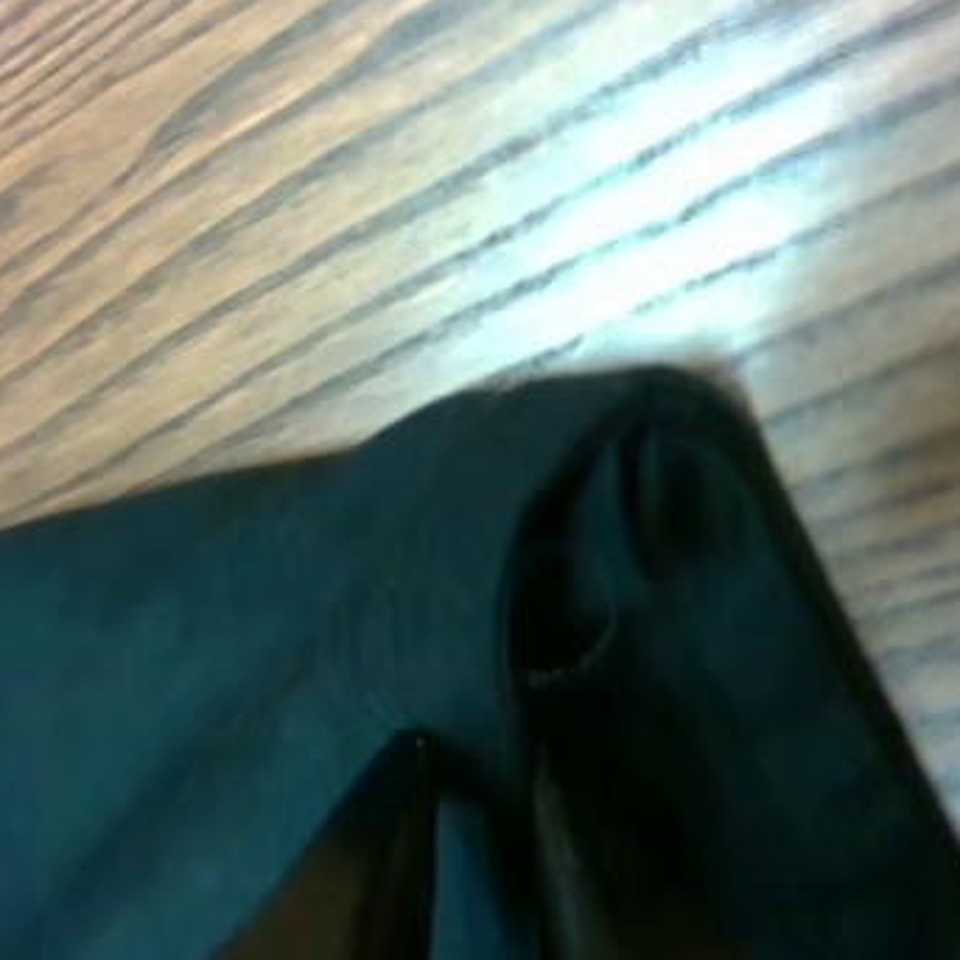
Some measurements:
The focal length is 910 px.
1. Tell me the along-axis distance from the gripper's tips to the dark fabric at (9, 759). Roughly is fine.
7 cm
2. Which way should the end effector shift to line up with the dark fabric, left or right?
Left
